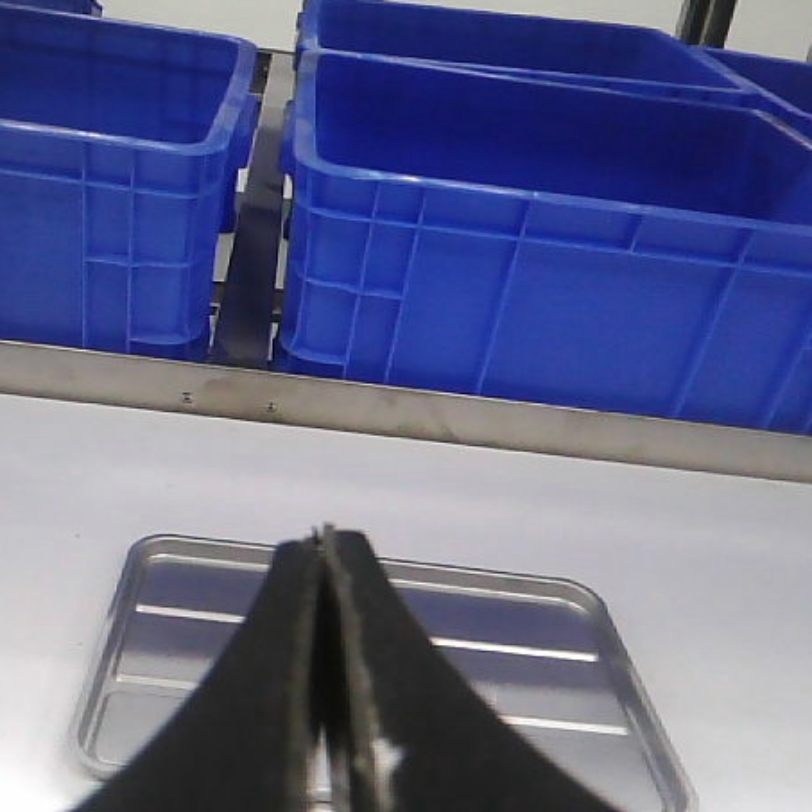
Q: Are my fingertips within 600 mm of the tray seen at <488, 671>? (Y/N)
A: Y.
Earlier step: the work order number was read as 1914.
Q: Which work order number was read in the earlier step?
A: The work order number was 1914.
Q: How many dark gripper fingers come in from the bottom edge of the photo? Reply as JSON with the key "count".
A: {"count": 2}
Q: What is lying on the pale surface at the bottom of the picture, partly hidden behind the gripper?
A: It is a shallow silver metal tray with rounded corners and raised ridges.
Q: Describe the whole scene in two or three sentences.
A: A dark gripper reaches in from the bottom over a shallow metal tray on a pale, smooth work surface. Behind it, past a metal edge, several blue plastic bins stand in rows with a narrow gap between them.
